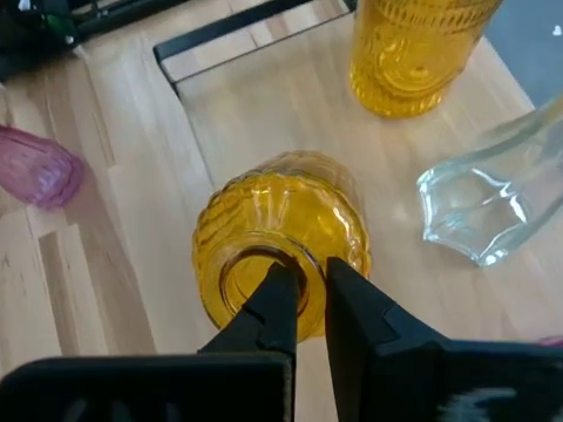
measured depth of the point at (500, 121) (inches)	9.0
the yellow vase seen at (282, 235) depth (inches)	4.2
the point at (385, 186) depth from viewpoint (inches)	8.7
3D distance between the yellow vase seen at (282, 235) and the point at (500, 121) (inches)	7.4
